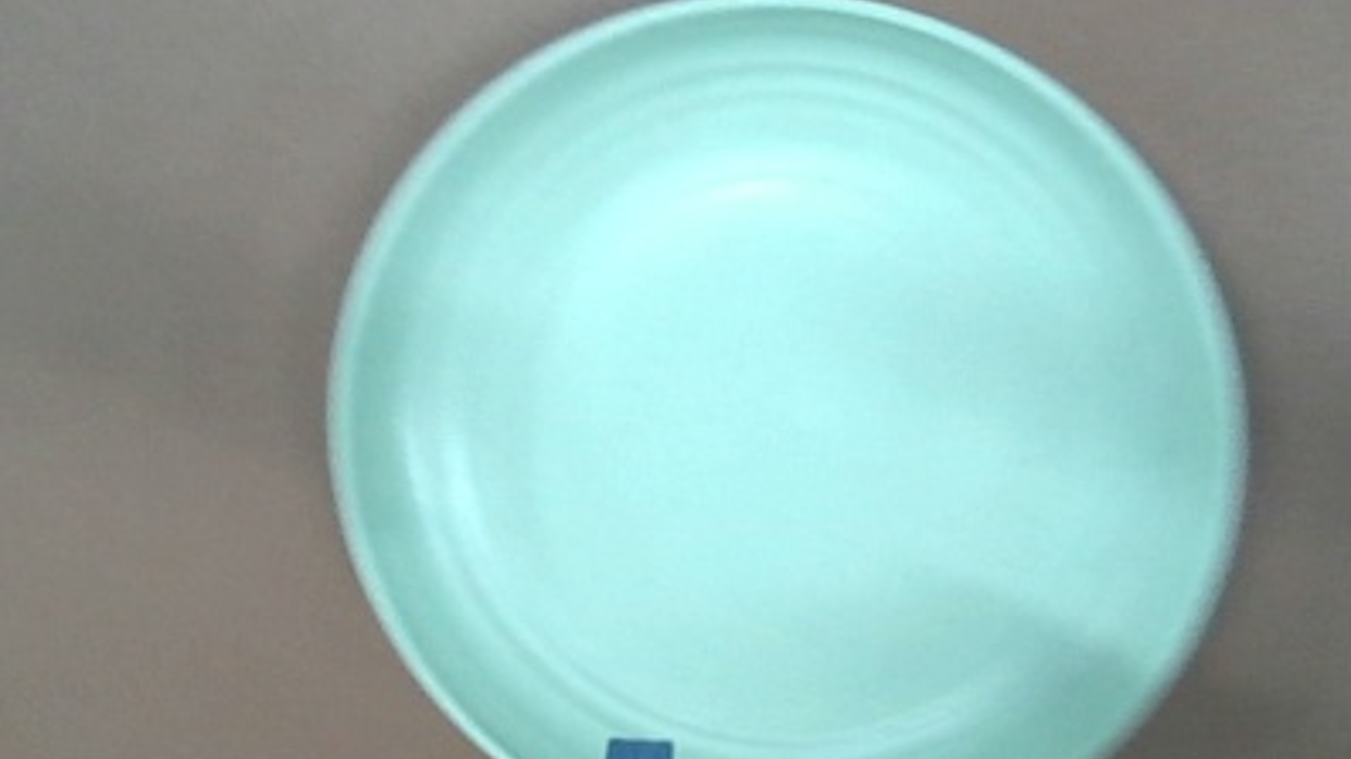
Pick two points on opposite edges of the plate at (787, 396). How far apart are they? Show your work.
Real span: about 20.1 cm
Edge pixels: (355, 266), (1220, 577)
Span in pixels = sqrt((1220 - 355)^2 + (577 - 266)^2) = 919 px
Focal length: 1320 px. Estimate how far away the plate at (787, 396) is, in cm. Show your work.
Depth = focal length * real span / span in pixels = 1320 * 20.1 / 919 = 28.9 cm
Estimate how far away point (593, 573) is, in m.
0.324
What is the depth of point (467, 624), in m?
0.323
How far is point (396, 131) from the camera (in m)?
0.312
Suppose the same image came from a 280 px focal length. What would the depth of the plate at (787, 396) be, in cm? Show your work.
Depth = focal length * real span / span in pixels = 280 * 20.1 / 919 = 6.1 cm
